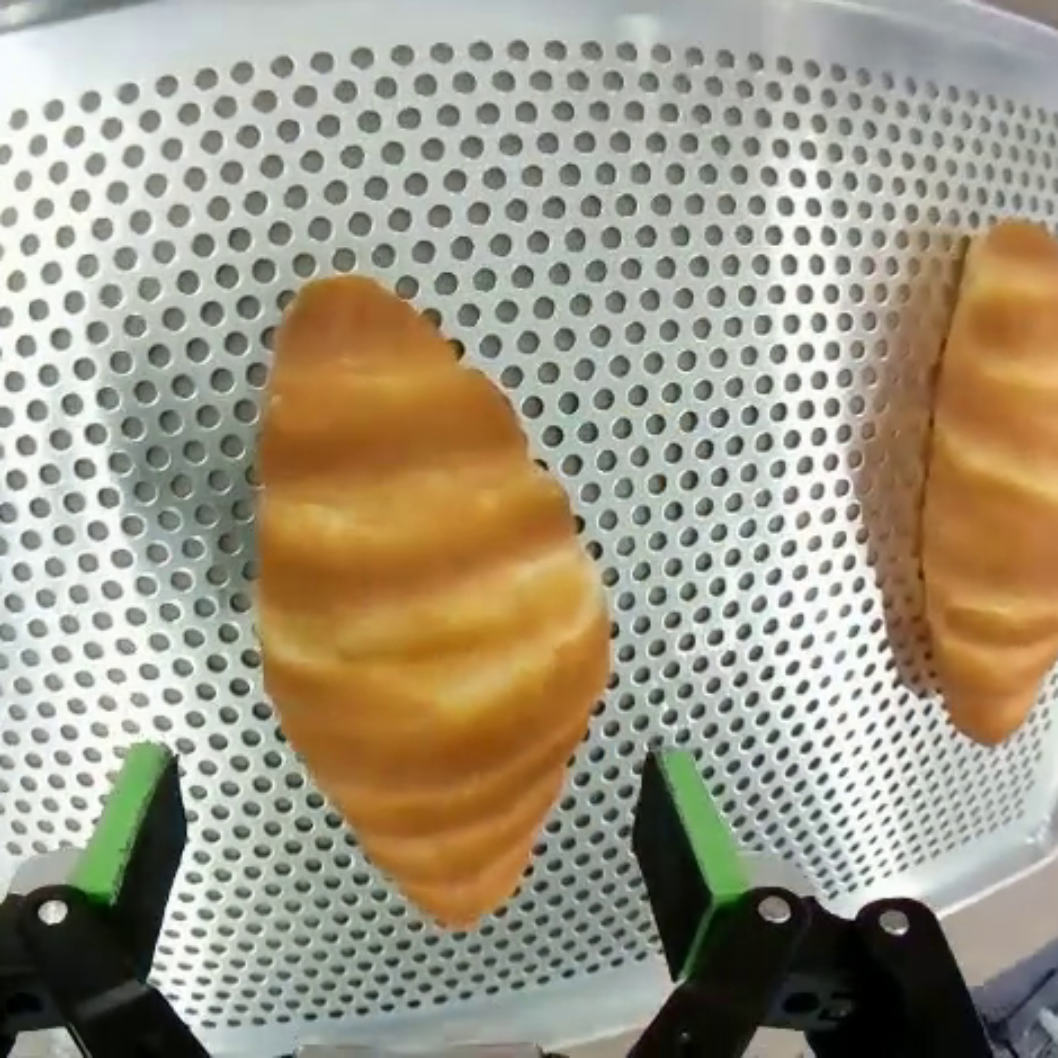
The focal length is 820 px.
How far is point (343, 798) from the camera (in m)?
0.156
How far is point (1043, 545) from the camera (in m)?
0.154
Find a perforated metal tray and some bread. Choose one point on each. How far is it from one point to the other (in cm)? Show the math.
Perforated metal tray: pixel (30, 219), depth ≈ 14.8 cm
Bread: pixel (435, 617), depth ≈ 13.7 cm
Offset in the image plane ≈ 11.5 cm
Depth offset = 14.8 - 13.7 = 1.1 cm
Straight-line distance = √(offset in the image plane² + depth offset²) = √(11.5² + 1.1²) = 11.6 cm
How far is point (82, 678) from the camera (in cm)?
18.0
